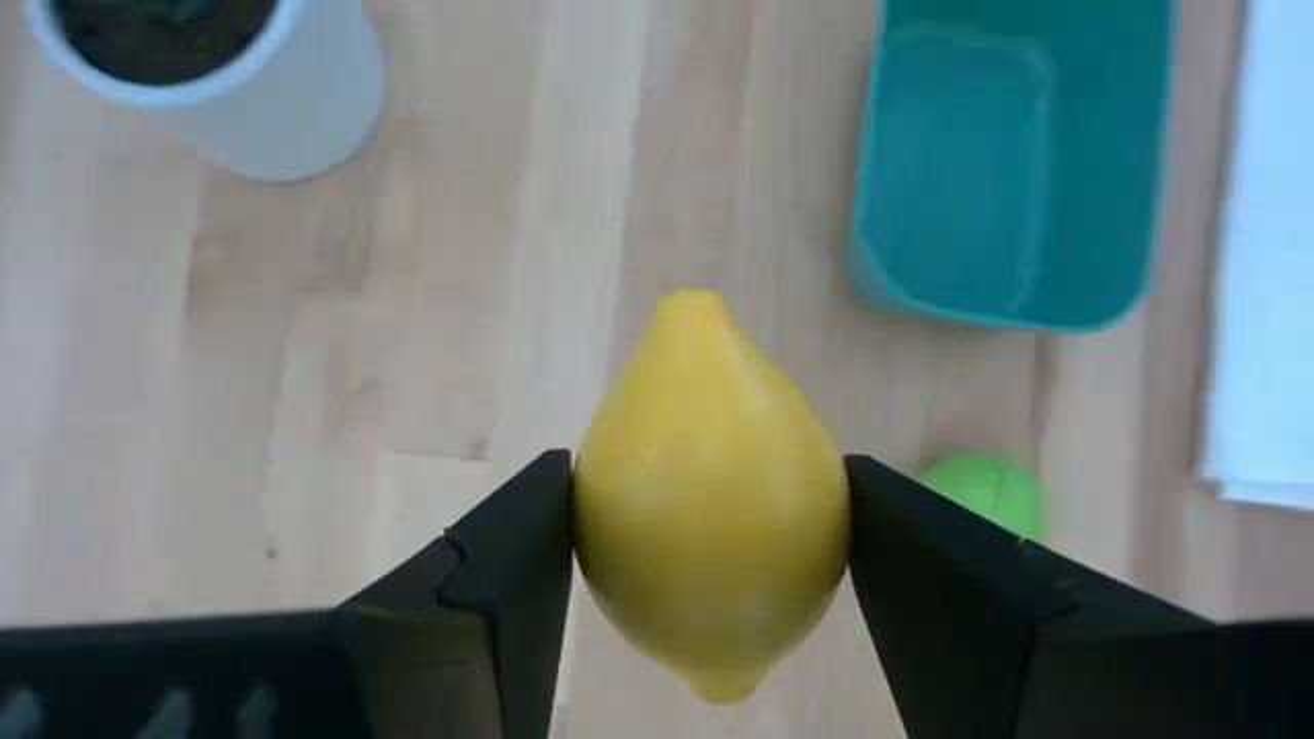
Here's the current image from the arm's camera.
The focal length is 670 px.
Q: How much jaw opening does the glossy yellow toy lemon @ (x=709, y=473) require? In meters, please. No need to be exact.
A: about 0.04 meters
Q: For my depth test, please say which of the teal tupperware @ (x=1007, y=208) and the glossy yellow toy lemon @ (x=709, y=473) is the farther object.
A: the teal tupperware
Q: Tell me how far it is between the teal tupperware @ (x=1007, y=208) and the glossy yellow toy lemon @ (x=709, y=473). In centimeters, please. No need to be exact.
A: about 27 centimeters
